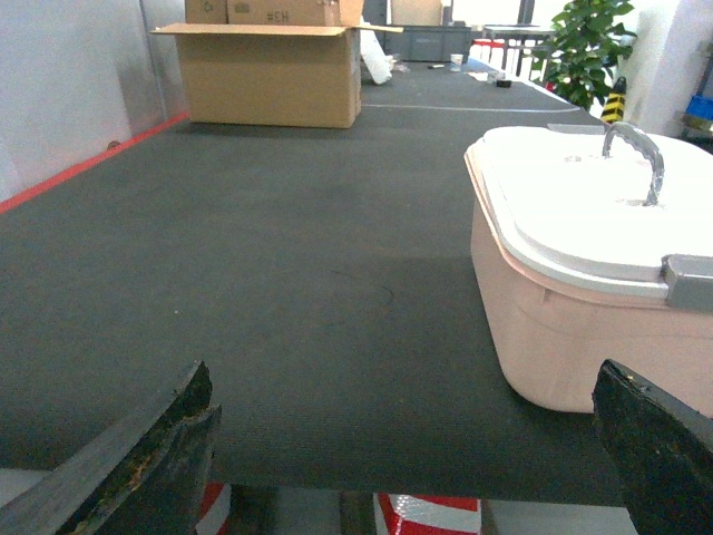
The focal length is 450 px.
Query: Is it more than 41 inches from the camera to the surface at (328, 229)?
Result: No.
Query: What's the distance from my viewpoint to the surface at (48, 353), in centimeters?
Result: Somewhere near 42.7 centimeters.
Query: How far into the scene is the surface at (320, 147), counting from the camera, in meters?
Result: I'd say 1.060 meters.
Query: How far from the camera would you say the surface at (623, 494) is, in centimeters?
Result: I'd say 9.2 centimeters.
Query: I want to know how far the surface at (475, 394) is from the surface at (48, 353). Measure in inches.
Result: About 15.8 inches, straight-line.
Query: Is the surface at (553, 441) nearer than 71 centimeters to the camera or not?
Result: Yes.
